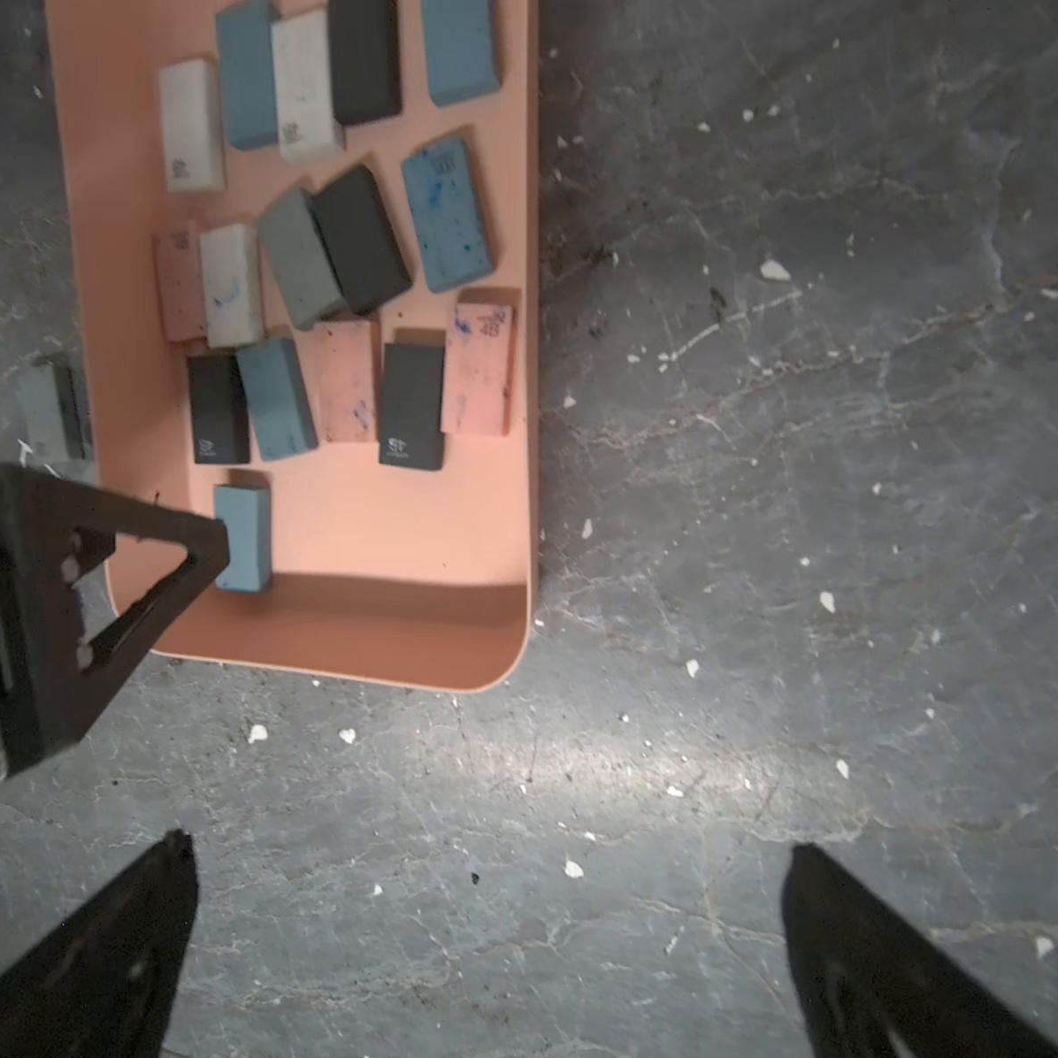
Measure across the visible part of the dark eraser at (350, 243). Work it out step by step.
Physical size ≈ 2.7 cm
Opposite edges: (327, 252), (392, 229)
Size in the image = √((392 - 327)² + (252 - 229)²) = 69 px
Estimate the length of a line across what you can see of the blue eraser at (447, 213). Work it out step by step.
Physical size ≈ 2.5 cm
Opposite edges: (414, 221), (479, 206)
Size in the image = √((479 - 414)² + (221 - 206)²) = 67 px
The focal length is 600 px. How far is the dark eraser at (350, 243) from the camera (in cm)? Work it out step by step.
Depth = focal length · physical size / size in the image = 600 · 2.7 / 69 = 23.5 cm
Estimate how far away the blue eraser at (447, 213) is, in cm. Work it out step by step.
Depth = focal length · physical size / size in the image = 600 · 2.5 / 67 = 22.4 cm
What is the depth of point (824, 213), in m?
0.192
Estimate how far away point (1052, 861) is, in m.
0.200
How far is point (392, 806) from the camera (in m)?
0.277
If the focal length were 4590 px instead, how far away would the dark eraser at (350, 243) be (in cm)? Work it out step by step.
Depth = focal length · physical size / size in the image = 4590 · 2.7 / 69 = 179.6 cm
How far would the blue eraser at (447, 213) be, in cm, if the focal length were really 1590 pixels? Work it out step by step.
Depth = focal length · physical size / size in the image = 1590 · 2.5 / 67 = 59.3 cm
